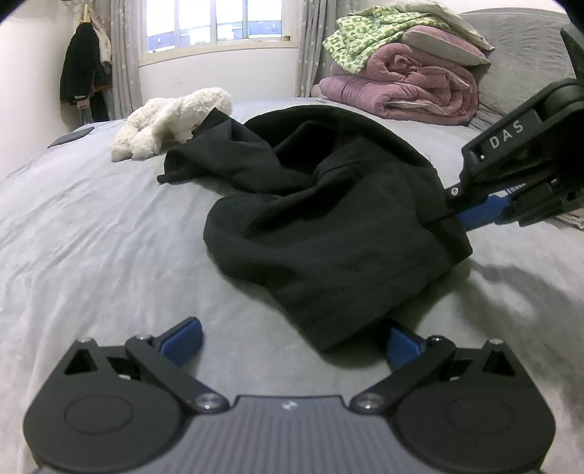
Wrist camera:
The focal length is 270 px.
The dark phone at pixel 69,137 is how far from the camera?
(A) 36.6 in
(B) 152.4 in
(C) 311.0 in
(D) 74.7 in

(A)

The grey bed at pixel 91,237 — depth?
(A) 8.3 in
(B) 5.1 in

(A)

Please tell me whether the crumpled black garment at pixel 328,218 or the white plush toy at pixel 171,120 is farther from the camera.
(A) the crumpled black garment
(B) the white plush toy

(B)

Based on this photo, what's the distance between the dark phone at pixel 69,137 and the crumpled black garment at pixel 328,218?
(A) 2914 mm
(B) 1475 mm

(B)

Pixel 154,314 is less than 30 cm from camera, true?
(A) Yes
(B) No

(A)

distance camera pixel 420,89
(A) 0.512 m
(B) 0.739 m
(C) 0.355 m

(B)

